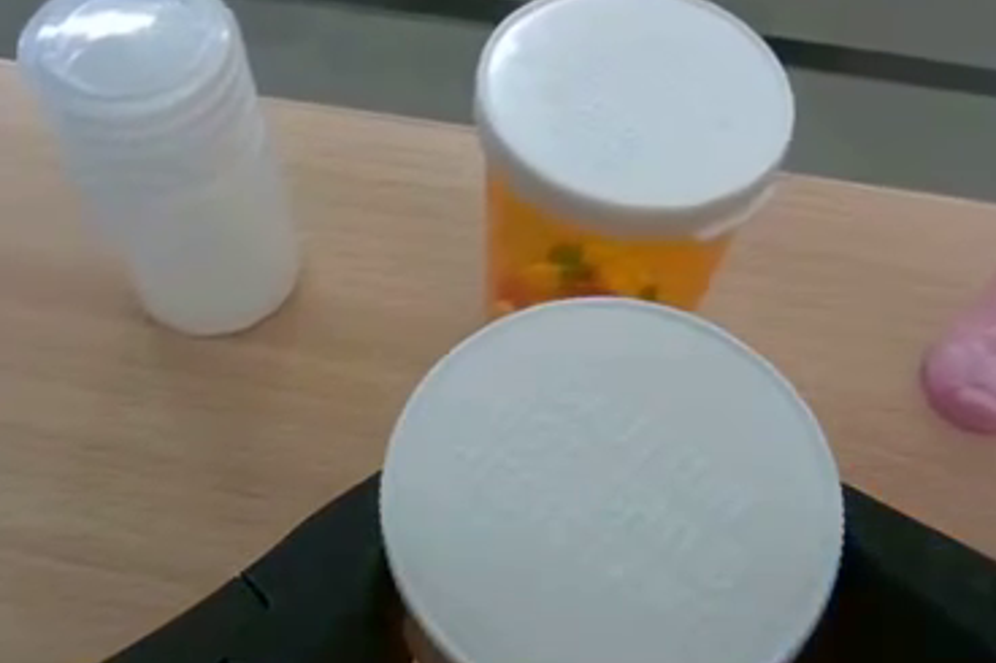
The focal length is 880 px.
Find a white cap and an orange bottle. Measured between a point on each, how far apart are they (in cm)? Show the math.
White cap: at (615, 529), depth: about 8.5 cm
Orange bottle: at (631, 150), depth: about 11.7 cm
Offset in the image plane: about 4.5 cm
Depth offset = 11.7 - 8.5 = 3.2 cm
Straight-line distance = sqrt(offset in the image plane^2 + depth offset^2) = sqrt(4.5^2 + 3.2^2) = 5.5 cm
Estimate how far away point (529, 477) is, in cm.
8.8
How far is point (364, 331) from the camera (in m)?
0.175
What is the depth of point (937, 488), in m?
0.168
